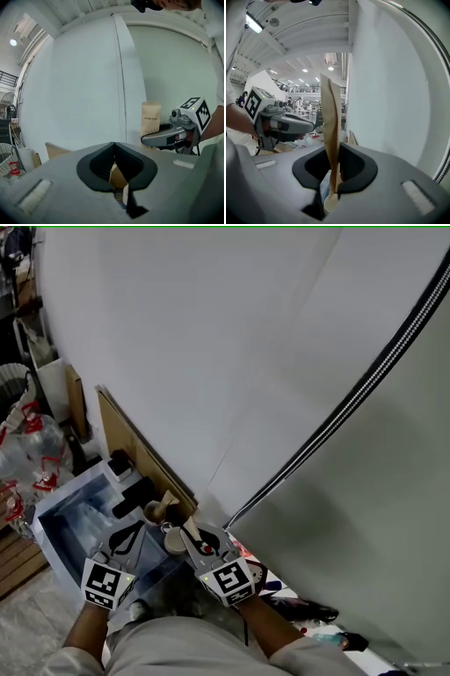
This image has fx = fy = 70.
Estimate the true distance between the toothbrush seen at (328, 126) and the spot at (354, 121).
[a] 0.66 m
[b] 1.28 m
[c] 0.34 m
Answer: [a] 0.66 m
Estimate the true distance between the spot at (312, 138) and the spot at (335, 103).
[a] 1.24 m
[b] 1.81 m
Answer: [a] 1.24 m
Estimate the true distance between the spot at (348, 52) and the spot at (365, 104).
[a] 1.65 m
[b] 1.09 m
Answer: [a] 1.65 m
